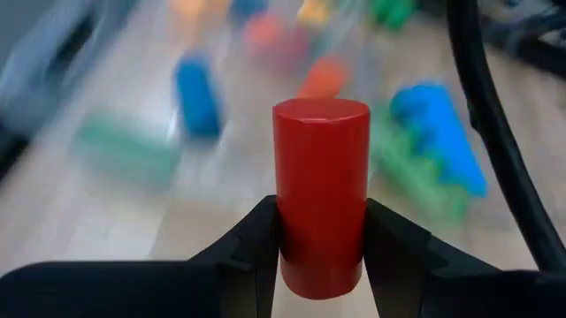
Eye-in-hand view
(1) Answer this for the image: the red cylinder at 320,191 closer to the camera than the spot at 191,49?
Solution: yep
